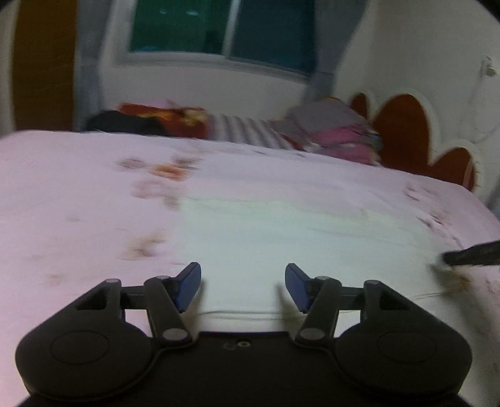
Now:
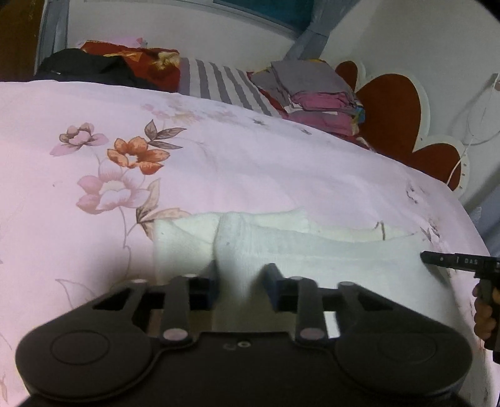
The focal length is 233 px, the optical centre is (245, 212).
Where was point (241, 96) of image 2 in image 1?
[263, 143]
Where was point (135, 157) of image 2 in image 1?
[168, 173]
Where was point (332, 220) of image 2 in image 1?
[310, 206]
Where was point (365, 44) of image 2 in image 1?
[370, 72]
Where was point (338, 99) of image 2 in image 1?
[353, 131]
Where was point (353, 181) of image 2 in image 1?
[340, 184]
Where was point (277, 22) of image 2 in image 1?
[287, 68]
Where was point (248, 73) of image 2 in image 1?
[271, 122]
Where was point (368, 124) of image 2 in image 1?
[386, 149]
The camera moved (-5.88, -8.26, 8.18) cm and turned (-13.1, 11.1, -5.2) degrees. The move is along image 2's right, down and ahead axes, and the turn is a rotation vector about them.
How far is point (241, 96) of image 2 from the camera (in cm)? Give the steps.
Match in image 1: (263, 143)
Lens distortion: too large to triangulate
Depth ≈ 105.3 cm
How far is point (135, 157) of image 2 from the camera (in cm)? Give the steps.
Match in image 1: (168, 173)
Lens distortion: too large to triangulate
Depth ≈ 17.4 cm
